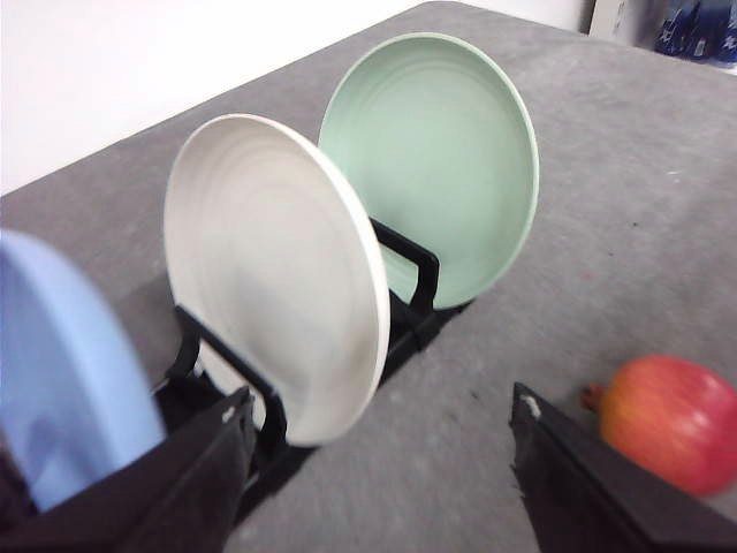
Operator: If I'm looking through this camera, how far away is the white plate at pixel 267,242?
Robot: Estimated at 13.8 in.
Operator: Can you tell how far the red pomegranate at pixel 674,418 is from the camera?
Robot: It's 11.5 in away.
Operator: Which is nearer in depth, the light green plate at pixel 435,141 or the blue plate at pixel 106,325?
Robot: Should be the blue plate.
